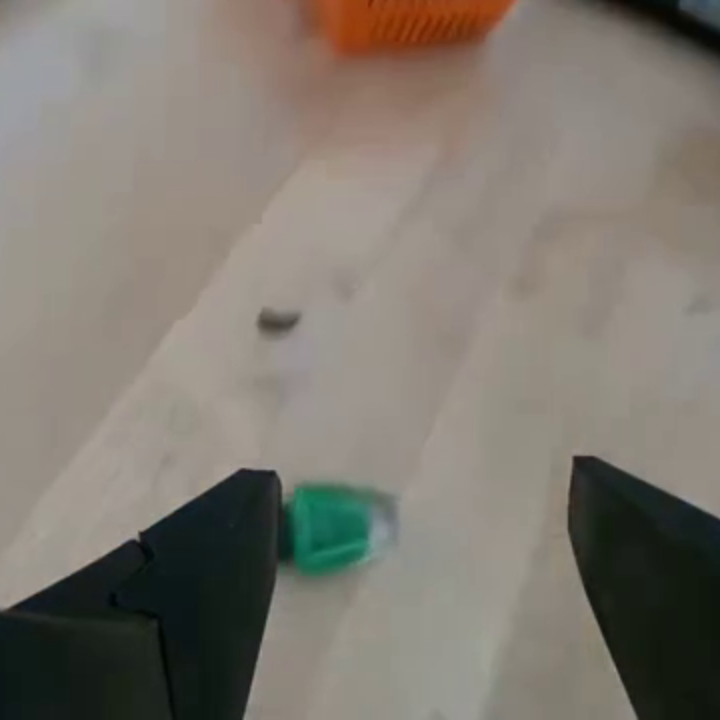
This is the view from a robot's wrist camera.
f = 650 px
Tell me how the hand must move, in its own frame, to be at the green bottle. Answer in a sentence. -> The hand-frame displacement from the fingertips to the green bottle is 2.0cm to the left, 5.0cm down and 6.2cm forward.
